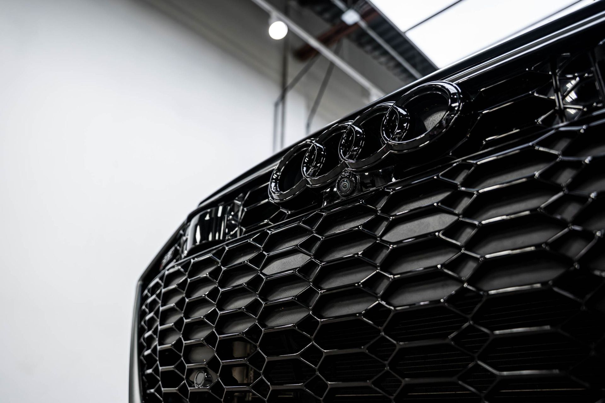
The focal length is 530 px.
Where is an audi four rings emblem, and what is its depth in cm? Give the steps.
Location: (368, 141)
Edges: (268, 192), (461, 94)
Span in pixels = √((461 − 268)² + (192 − 94)²) = 216 px
Real span ≈ 27.0 cm
Depth = focal length × real span ÷ span in pixels = 530 × 27.0 ÷ 216 = 66.2 cm
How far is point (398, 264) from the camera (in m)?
0.593
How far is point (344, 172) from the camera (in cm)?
68.1
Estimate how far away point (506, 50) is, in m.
0.594
